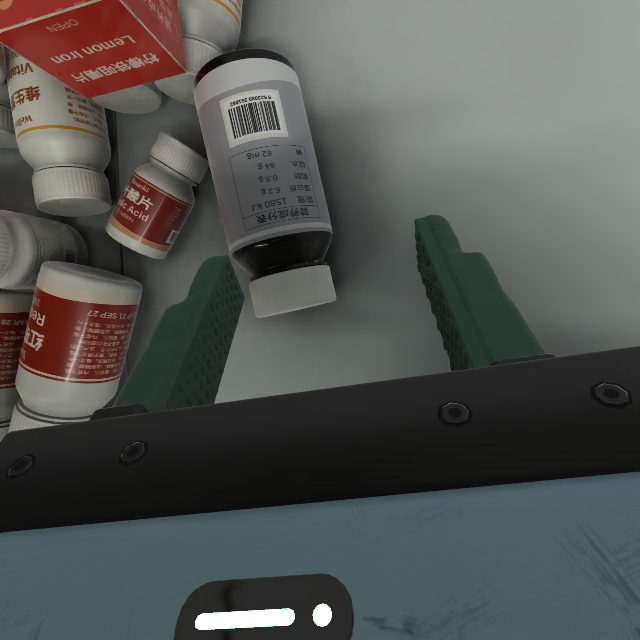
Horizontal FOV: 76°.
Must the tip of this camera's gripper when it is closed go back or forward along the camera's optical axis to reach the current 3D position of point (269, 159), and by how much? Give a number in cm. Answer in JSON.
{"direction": "forward", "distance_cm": 3.6}

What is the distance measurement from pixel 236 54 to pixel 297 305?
11.8 cm

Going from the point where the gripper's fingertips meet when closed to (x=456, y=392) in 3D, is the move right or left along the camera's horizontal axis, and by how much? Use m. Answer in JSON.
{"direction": "right", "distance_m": 0.019}

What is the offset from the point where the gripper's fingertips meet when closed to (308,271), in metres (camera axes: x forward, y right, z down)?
(0.045, -0.007, -0.001)

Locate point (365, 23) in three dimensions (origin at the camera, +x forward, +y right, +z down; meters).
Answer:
(0.227, 0.025, -0.164)

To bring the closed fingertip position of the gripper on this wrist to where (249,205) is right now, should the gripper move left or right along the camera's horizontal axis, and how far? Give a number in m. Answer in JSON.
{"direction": "left", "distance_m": 0.034}

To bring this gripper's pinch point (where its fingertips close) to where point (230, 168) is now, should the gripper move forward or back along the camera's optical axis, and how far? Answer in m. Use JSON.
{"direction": "forward", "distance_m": 0.040}

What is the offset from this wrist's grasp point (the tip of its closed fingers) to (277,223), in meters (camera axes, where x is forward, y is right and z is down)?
(0.036, -0.021, -0.022)

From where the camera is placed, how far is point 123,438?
69mm

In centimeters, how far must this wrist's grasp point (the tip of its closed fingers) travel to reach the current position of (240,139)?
8.0

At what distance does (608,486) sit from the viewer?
46 mm

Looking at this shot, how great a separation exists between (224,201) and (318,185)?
46 millimetres

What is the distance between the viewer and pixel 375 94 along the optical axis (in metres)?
0.228

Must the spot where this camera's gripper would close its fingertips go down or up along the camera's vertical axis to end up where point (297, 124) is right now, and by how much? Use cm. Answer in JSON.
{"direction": "up", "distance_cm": 7.2}

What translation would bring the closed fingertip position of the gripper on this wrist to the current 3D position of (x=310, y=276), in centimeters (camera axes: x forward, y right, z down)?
(4.5, -0.6, 0.1)

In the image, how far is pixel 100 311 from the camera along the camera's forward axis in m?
0.219

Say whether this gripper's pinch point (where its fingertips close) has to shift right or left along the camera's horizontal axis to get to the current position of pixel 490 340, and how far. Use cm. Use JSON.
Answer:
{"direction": "right", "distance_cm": 3.4}

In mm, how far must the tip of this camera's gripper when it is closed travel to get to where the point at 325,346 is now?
96

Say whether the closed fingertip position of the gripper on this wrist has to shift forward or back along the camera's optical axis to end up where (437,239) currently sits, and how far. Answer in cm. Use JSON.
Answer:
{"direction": "back", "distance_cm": 2.7}

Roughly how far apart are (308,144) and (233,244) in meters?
0.062
